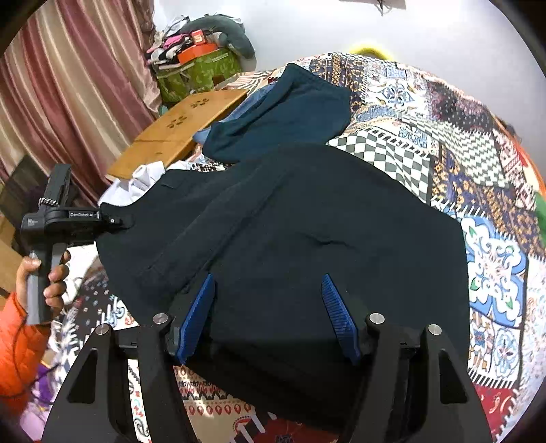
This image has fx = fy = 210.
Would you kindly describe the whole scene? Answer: A large dark cloth is spread over a bed with a colourful patchwork-style cover, and a smaller dark cloth lies behind it. On the left, someone in an orange sleeve holds a black gripper against the cloth, while black gripper fingers with blue pads reach in from the bottom. Striped curtains, a wooden board and a pile of items are in the background.
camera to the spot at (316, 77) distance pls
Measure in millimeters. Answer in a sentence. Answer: The camera sees the spot at (316, 77) at a depth of 415mm.
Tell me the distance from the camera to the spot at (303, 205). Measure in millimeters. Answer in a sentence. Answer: In this image, the depth of the spot at (303, 205) is roughly 168mm.
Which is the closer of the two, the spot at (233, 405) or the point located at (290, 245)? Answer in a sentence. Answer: Comparing how far the spot at (233, 405) and the point located at (290, 245) are from the camera, the nearer is the spot at (233, 405).
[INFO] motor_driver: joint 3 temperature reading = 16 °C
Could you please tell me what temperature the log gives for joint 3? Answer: The log gives 16 °C for joint 3.
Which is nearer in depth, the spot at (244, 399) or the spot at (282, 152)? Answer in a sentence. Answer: Of the spot at (244, 399) and the spot at (282, 152), nearest the camera position is the spot at (244, 399).
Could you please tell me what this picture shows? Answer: A dark piece of fabric lies on a colourful patterned bedspread, with a gripper's fingers in the foreground and another hand-held gripper touching the fabric's left edge.
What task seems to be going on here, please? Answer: Handling or folding dark fabric
